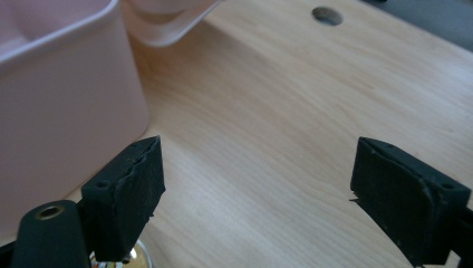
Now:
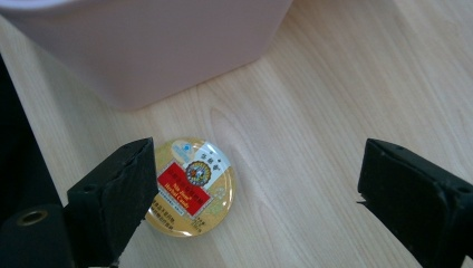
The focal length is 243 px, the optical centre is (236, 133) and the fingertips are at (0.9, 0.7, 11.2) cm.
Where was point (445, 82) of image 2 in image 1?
[317, 87]
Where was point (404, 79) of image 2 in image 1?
[283, 98]
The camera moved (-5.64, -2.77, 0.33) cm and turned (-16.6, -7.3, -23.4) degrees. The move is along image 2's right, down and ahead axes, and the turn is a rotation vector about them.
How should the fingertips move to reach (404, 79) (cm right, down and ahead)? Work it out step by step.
In image 1: (283, 98)
Lens distortion: small
Corrected for the turn = (283, 98) rotated by (16.6, 7.3, 23.4) degrees = (347, 52)
Disparity in x = 347 - 404 = -57 px
Pixels from centre = 347 - 236 = 111 px
Depth = (focal length · move right - pixels from centre · move ahead) / disparity = (243 · (-5.64) - 111 · 0.33) / (-57) = (-1370.52 - 36.63) / (-57) = -1407.15 / (-57) = 24.7 cm
Right of the camera ≈ 17.3 cm
Down from the camera ≈ -5.5 cm
Offset = (right, down, depth) - fingertips = (17.3, -5.5, 24.7) - (0.9, 0.7, 11.2) = (16.4, -6.2, 13.5) cm
Between the fingers? no
